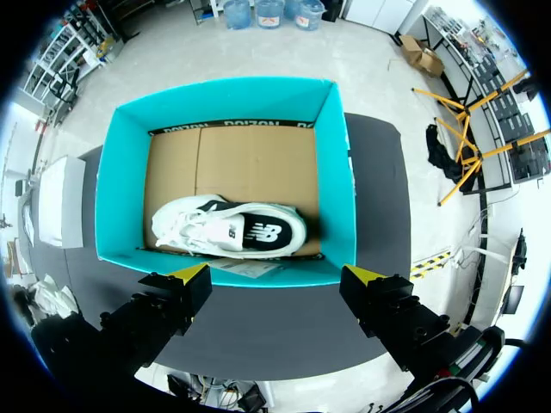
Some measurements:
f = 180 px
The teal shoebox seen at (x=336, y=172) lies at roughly 0.26 m from the camera.
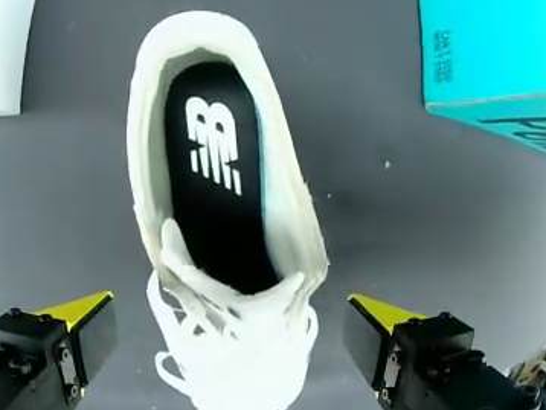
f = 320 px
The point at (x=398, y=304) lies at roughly 0.29 m from the camera.
